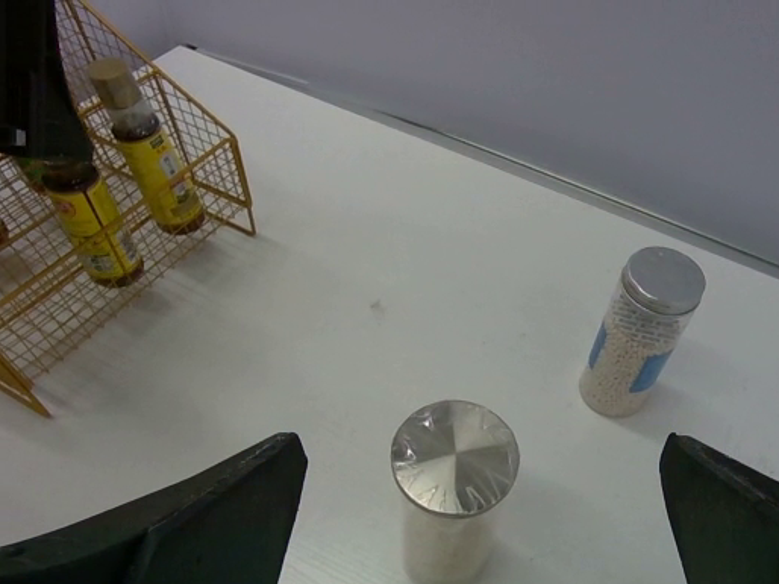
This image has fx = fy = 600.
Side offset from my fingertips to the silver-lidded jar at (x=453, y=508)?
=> left: 1.3 centimeters
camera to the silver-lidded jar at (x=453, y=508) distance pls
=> 30.0 centimeters
